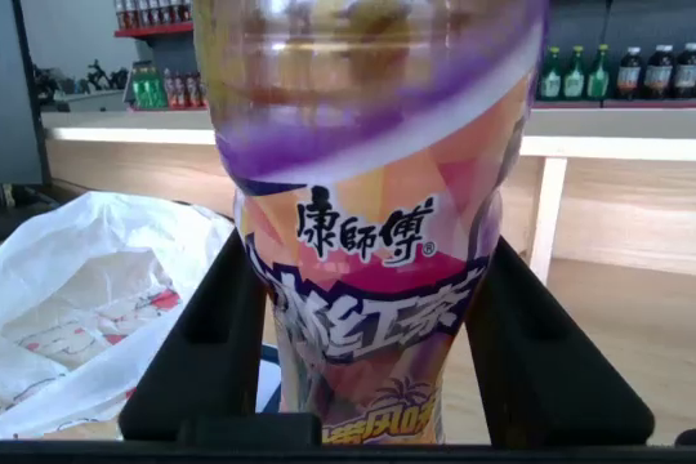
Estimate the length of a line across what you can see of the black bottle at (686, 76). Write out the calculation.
Real size ≈ 17.4 cm
Edge pixels: (683, 97), (692, 42)
Size in pixels = √((692 - 683)² + (97 - 42)²) = 56 px
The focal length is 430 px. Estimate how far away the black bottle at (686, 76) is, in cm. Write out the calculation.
Distance from the camera = focal length × real size / size in pixels = 430 × 17.4 / 56 = 133.6 cm
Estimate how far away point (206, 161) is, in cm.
69.9
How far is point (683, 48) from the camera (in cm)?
150.6
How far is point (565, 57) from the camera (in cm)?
165.8
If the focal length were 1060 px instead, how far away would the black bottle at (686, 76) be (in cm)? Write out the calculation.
Distance from the camera = focal length × real size / size in pixels = 1060 × 17.4 / 56 = 329.4 cm
